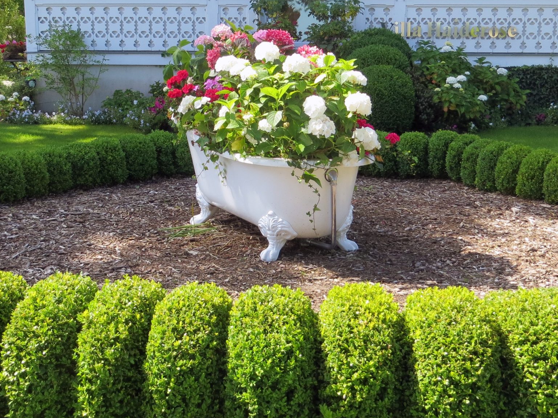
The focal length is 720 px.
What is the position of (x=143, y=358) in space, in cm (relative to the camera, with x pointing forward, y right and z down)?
(331, -62, 69)

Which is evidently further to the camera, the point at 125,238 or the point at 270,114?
the point at 125,238

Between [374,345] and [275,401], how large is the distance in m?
0.50

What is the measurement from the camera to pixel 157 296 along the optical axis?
11.7 ft

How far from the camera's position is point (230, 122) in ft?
16.4

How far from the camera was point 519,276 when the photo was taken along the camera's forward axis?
533 centimetres

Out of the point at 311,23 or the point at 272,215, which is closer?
the point at 272,215

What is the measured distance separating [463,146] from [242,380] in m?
6.08

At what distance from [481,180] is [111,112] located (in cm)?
666

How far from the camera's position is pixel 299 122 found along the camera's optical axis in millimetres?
4923

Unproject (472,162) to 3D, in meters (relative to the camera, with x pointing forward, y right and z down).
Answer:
(8.33, 2.22, -0.53)

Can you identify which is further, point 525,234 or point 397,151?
point 397,151

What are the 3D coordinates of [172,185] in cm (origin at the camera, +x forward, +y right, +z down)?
(846, -125, -27)

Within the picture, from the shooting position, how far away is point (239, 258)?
5666mm

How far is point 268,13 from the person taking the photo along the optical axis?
39.6ft

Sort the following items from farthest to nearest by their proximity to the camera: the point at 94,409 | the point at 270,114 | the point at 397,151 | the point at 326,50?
1. the point at 326,50
2. the point at 397,151
3. the point at 270,114
4. the point at 94,409

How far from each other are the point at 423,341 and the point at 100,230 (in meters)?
4.04

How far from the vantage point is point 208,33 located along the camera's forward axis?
41.0ft

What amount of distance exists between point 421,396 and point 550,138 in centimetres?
841

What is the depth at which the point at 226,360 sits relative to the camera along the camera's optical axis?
3.28 meters

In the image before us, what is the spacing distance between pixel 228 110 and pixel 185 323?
2.19 metres

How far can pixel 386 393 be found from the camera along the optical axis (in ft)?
10.4

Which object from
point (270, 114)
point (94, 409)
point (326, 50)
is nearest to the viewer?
point (94, 409)
